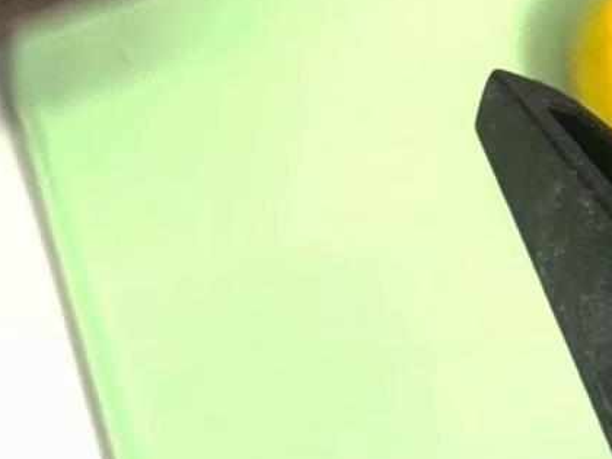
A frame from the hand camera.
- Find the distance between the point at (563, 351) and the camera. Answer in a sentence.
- The camera sees the point at (563, 351) at a depth of 342 mm.
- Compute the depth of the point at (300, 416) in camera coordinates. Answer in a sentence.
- The distance between the lens and the point at (300, 416) is 332 mm.
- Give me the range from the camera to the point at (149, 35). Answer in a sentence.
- From the lens, the point at (149, 35) is about 327 mm away.
